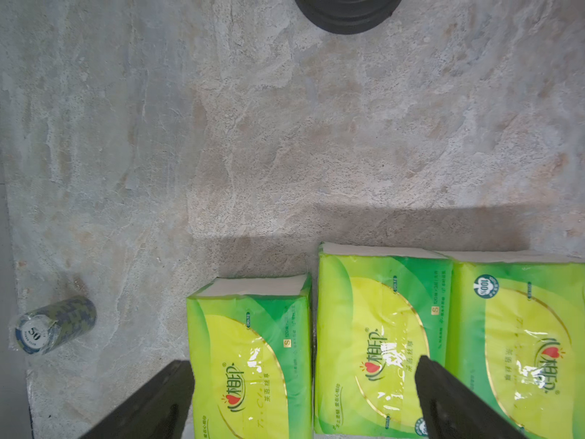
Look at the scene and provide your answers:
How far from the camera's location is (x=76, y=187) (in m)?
0.267

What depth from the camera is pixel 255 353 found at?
0.179 meters

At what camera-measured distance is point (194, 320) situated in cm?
18.5

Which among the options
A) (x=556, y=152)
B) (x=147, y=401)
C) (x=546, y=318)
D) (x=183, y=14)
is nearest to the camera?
(x=147, y=401)

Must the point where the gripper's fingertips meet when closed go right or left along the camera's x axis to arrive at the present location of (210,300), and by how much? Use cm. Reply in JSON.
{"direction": "left", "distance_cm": 6.6}

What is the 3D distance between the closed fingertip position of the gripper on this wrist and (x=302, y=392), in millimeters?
109

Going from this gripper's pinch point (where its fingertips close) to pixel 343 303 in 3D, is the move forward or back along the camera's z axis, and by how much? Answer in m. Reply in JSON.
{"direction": "forward", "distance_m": 0.079}

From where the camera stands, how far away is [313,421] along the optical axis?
0.185 m

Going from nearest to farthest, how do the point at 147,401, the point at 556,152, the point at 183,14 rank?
the point at 147,401 < the point at 556,152 < the point at 183,14

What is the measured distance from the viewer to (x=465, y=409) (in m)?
0.061

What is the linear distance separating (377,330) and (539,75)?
25.3 centimetres

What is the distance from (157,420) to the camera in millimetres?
72

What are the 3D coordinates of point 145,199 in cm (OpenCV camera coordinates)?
(-14.8, -1.8, 25.9)

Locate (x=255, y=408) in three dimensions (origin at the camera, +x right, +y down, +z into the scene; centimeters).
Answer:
(-2.7, 13.3, 18.0)

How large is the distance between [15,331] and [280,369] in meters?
0.343

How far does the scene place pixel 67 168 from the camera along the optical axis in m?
0.268

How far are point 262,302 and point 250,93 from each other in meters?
0.182

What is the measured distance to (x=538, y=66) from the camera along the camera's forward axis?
0.211m

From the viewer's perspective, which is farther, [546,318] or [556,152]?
[556,152]

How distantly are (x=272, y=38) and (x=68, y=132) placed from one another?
0.735 feet

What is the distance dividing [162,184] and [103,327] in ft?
0.520

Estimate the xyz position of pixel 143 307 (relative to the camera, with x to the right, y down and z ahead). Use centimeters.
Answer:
(-15.5, 8.6, 26.2)

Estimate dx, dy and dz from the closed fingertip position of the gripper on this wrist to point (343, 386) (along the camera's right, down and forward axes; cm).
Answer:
(3.3, 6.0, 8.0)

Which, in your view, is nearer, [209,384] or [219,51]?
[209,384]

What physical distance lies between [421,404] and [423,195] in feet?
0.596

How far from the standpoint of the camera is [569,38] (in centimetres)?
20.7

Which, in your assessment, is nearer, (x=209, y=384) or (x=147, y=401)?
(x=147, y=401)
